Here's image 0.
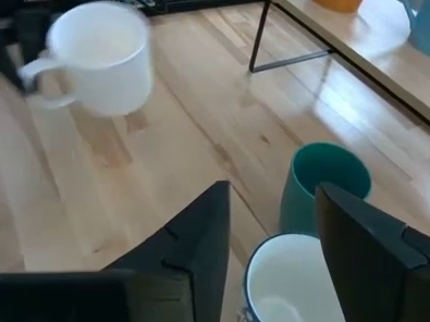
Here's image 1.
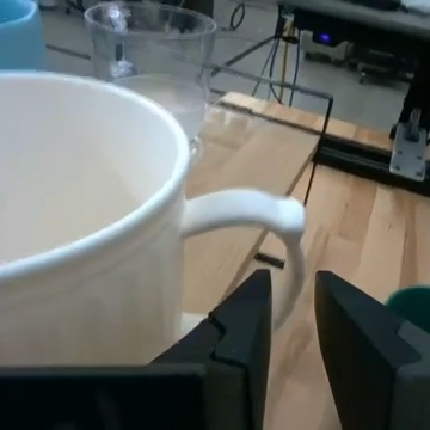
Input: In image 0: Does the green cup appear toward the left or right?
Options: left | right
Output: right
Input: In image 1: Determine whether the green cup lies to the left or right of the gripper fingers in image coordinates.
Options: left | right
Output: right
